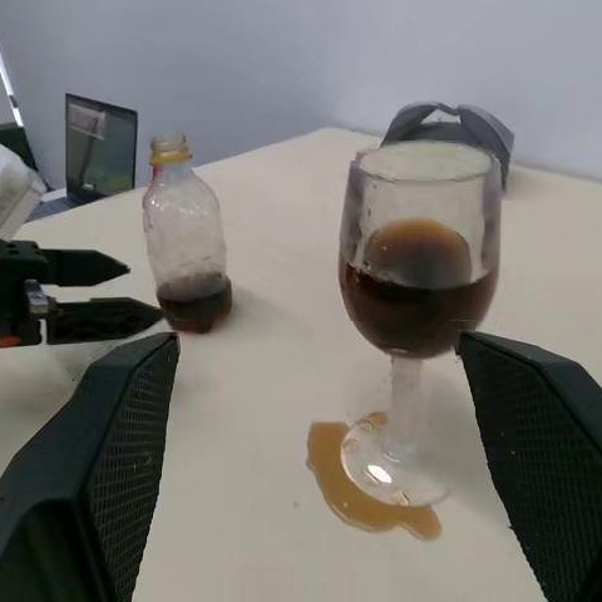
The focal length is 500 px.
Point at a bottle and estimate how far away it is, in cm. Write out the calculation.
Location: (187, 251)
Edge pixels: (169, 136), (198, 331)
Size in the image = sqrt((198 - 169)^2 + (331 - 136)^2) = 197 px
Real size ≈ 14.0 cm
Distance = focal length * real size / size in the image = 500 * 14.0 / 197 = 35.5 cm
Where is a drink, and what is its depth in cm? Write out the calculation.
Location: (413, 297)
Edge pixels: (360, 331), (467, 244)
Size in the image = sqrt((467 - 360)^2 + (331 - 244)^2) = 138 px
Real size ≈ 5.6 cm
Distance = focal length * real size / size in the image = 500 * 5.6 / 138 = 20.3 cm
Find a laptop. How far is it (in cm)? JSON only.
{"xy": [100, 128], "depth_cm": 91.6}
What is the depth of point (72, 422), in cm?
6.5
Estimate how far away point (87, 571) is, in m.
0.061
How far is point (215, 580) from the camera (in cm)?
21.4
